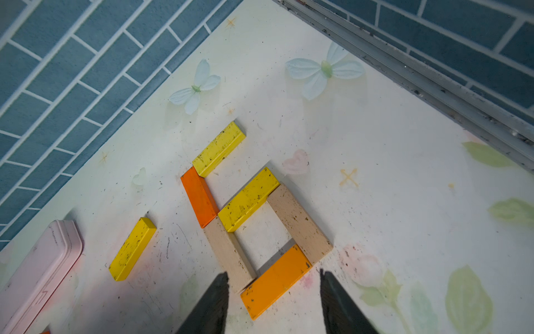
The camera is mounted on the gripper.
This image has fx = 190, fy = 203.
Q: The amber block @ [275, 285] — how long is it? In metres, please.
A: Roughly 0.088 m.
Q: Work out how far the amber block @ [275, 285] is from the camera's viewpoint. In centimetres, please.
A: 20.9 cm or so.
